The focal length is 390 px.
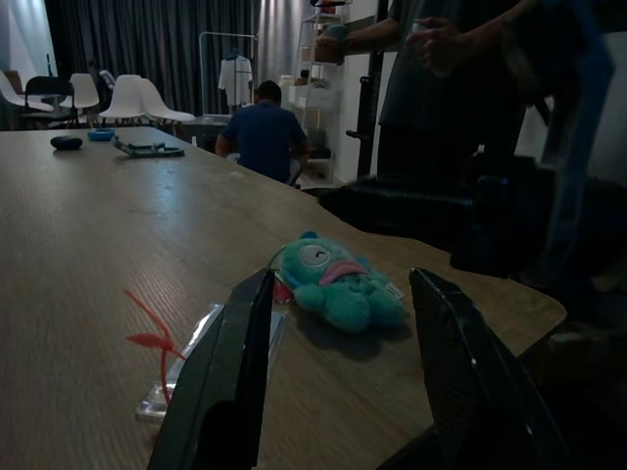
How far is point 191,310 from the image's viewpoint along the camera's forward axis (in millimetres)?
320

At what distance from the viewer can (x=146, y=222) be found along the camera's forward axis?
505mm

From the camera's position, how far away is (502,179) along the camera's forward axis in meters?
0.17

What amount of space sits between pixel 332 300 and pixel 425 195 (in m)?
0.14

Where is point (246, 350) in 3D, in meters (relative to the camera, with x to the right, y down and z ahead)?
(-0.014, 0.023, 0.074)

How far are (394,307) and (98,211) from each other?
0.43 metres

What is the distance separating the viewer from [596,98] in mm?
152

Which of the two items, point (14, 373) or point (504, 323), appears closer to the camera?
point (14, 373)

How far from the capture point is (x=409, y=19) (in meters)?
1.17

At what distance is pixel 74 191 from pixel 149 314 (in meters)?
0.40

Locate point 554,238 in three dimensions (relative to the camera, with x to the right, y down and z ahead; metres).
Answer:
(0.091, 0.005, 0.156)

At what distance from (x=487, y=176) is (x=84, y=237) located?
0.43m

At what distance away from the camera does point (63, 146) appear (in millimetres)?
877

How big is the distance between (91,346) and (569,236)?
0.942ft

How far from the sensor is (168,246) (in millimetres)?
443

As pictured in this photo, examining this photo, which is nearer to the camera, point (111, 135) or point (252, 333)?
point (252, 333)

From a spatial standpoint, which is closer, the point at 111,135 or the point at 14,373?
the point at 14,373

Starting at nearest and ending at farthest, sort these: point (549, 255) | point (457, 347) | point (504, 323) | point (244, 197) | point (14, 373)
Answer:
point (457, 347) → point (549, 255) → point (14, 373) → point (504, 323) → point (244, 197)

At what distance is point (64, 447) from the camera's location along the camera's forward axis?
0.19 m

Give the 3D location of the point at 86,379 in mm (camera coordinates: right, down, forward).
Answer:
(-142, 94, 240)

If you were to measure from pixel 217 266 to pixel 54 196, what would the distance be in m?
0.34

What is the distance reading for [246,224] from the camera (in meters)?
0.53

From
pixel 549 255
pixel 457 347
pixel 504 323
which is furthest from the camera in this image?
pixel 504 323
